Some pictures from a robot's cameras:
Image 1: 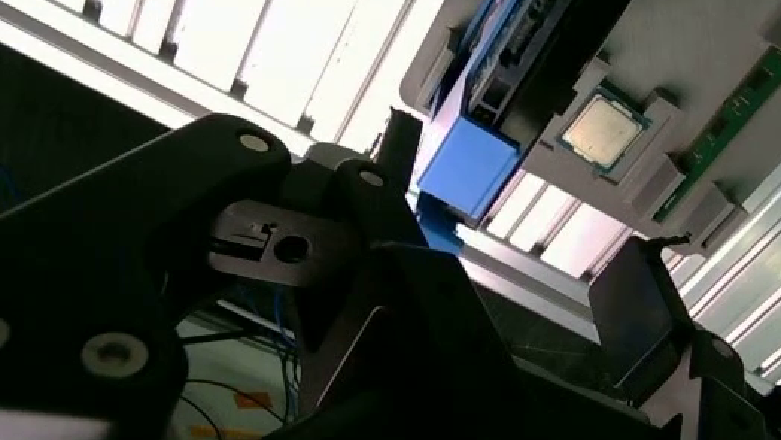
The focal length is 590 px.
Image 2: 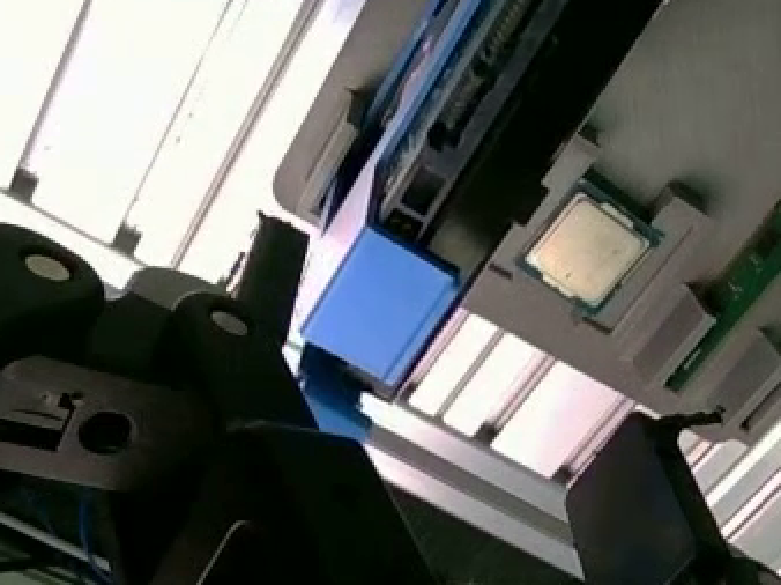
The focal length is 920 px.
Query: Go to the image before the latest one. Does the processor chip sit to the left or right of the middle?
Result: right
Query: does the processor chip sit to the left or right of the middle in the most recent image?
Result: right
